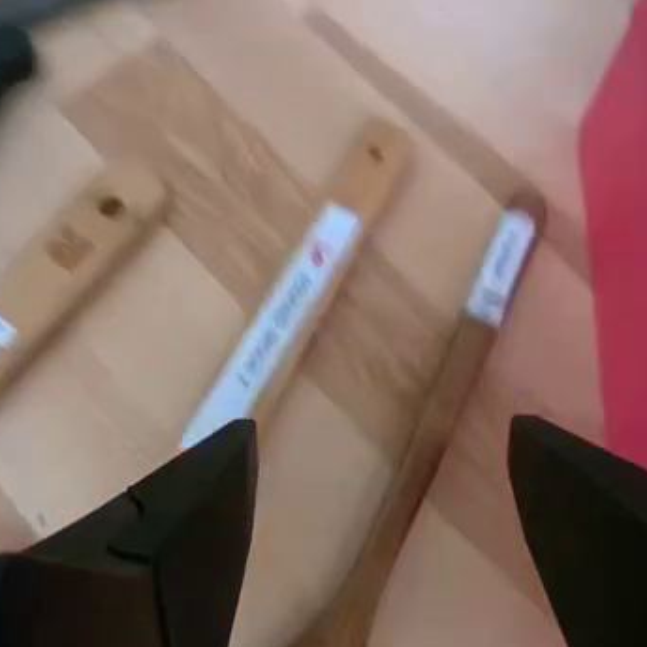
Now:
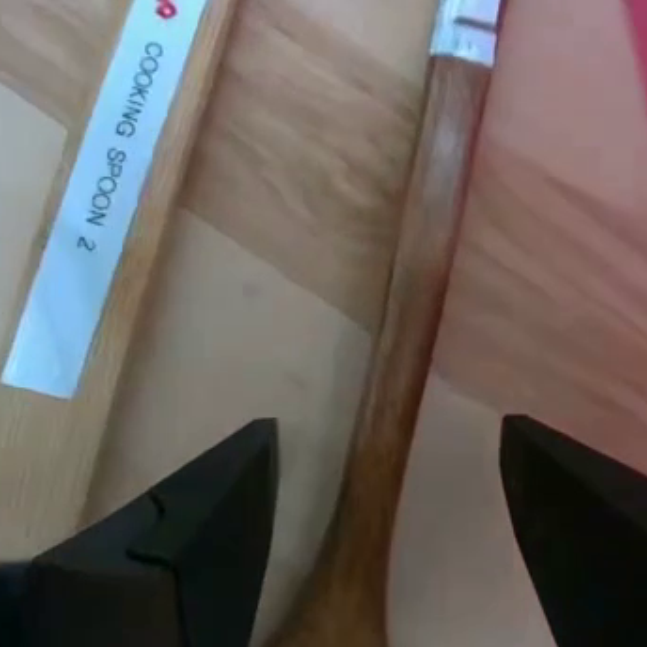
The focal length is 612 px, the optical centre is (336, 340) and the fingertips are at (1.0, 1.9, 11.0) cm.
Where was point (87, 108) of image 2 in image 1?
[261, 304]
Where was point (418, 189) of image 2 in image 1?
[440, 387]
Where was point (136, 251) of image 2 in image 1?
[268, 393]
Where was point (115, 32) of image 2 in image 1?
[285, 264]
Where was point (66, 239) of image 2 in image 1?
[234, 379]
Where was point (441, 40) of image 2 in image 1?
[471, 306]
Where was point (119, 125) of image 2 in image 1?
[276, 317]
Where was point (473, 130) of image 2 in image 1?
[480, 362]
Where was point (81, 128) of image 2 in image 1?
[255, 316]
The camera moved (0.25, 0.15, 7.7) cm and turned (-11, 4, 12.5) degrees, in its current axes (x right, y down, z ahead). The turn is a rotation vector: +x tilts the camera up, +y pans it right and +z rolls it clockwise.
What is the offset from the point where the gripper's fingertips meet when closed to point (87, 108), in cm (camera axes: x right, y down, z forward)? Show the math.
In image 1: (261, 304)
Lens distortion: small
Without the rotation = (261, 304) rotated by (11, -4, -12.5) degrees = (195, 206)
Disparity in x = 195 − 87 = 108 px
Pixels from centre = 195 − 336 = -141 px
Depth = (focal length × move right − pixels from centre × move ahead) ÷ disparity = (612 × 0.25 − (-141) × 7.7) ÷ 108 = (153 − (-1085.7)) ÷ 108 = 1238.7 ÷ 108 = 11.5 cm
Right of the camera = (x − centre x) × depth ÷ focal length = (87 − 336) × 11.5 ÷ 612 = -4.7 cm
Down from the camera = (y − centre y) × depth ÷ focal length = (108 − 340) × 11.5 ÷ 612 = -4.4 cm
Offset = (right, down, depth) − fingertips = (-4.7, -4.4, 11.5) − (1.0, 1.9, 11.0) = (-5.7, -6.3, 0.5) cm
Is that point where the fingertips would close? no
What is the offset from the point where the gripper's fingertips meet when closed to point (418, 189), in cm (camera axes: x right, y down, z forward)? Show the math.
In image 1: (440, 387)
Lens distortion: small
Without the rotation = (440, 387) rotated by (11, -4, -12.5) degrees = (392, 251)
Disparity in y = 251 − 189 = 62 px
Pixels from centre = 251 − 340 = -89 px
Depth = (focal length × move down − pixels from centre × move ahead) ÷ disparity = (612 × 0.15 − (-89) × 7.7) ÷ 62 = (91.8 − (-685.3)) ÷ 62 = 777.1 ÷ 62 = 12.5 cm
Right of the camera = (x − centre x) × depth ÷ focal length = (418 − 336) × 12.5 ÷ 612 = 1.7 cm
Down from the camera = (y − centre y) × depth ÷ focal length = (189 − 340) × 12.5 ÷ 612 = -3.1 cm
Offset = (right, down, depth) − fingertips = (1.7, -3.1, 12.5) − (1.0, 1.9, 11.0) = (0.7, -5.0, 1.5) cm
Is that point where the fingertips would close? no
